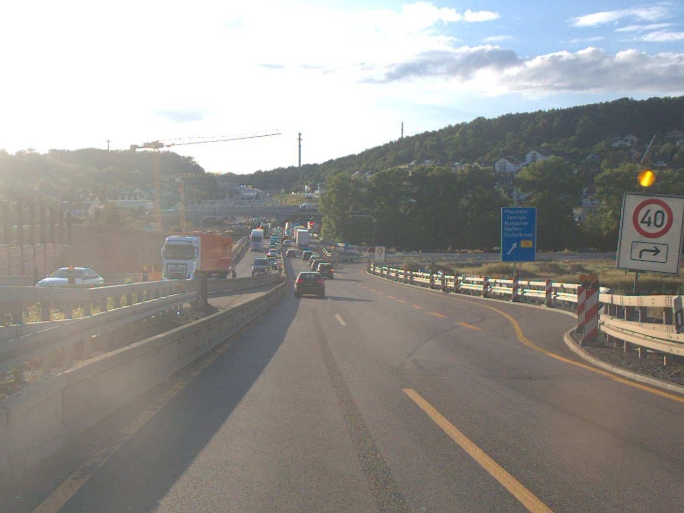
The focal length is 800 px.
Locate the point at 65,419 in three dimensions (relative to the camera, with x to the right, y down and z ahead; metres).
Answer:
(-2.42, 1.36, 6.87)

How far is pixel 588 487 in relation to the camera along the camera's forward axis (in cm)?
594

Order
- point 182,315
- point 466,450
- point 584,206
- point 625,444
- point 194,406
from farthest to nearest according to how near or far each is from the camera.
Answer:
point 182,315 > point 584,206 > point 194,406 > point 625,444 > point 466,450

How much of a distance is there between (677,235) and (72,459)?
566 inches

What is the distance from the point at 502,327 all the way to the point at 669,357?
36.6 ft

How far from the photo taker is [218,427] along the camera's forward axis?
800cm

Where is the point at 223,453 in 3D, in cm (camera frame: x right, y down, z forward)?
(-102, 162, 680)

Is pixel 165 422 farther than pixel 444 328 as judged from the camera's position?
No

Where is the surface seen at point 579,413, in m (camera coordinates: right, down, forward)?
(2.75, 1.74, 9.39)

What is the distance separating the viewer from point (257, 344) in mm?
16890

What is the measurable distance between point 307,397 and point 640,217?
10.4 meters

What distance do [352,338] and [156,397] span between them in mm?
9403

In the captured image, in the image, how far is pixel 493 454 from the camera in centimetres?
706

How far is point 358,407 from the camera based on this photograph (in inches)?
372

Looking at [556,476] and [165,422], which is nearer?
[556,476]

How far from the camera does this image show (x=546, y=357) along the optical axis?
15.8m

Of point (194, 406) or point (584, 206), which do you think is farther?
point (584, 206)

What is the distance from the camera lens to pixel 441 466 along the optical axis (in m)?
6.49

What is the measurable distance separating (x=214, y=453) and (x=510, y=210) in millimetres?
41118

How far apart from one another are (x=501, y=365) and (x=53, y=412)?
30.3 ft

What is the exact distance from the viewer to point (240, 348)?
52.5 ft

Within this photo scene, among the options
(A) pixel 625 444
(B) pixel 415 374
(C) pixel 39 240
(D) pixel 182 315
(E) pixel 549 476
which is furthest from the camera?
(C) pixel 39 240

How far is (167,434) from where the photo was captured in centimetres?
759
